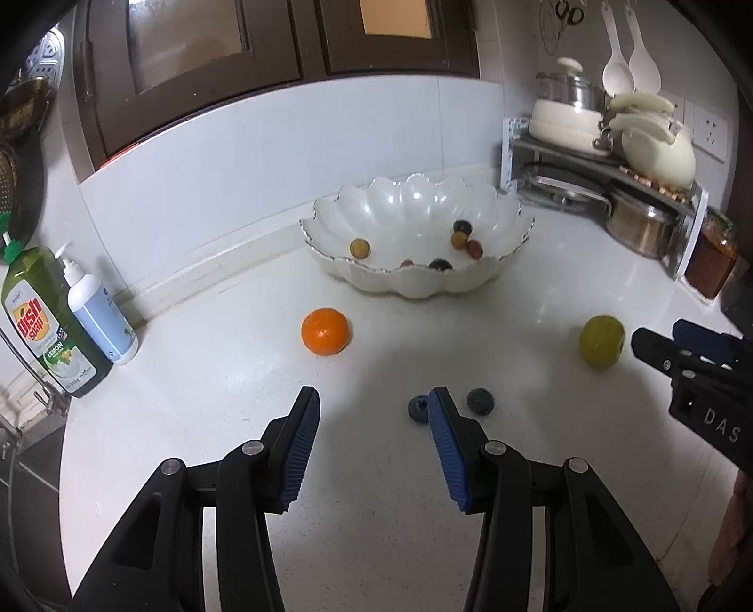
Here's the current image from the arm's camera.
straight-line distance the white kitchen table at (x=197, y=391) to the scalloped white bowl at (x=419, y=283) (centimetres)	24
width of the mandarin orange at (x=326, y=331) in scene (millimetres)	47
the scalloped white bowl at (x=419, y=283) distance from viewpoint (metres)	0.25
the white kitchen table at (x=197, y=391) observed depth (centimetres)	25
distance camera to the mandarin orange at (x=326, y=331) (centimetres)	25
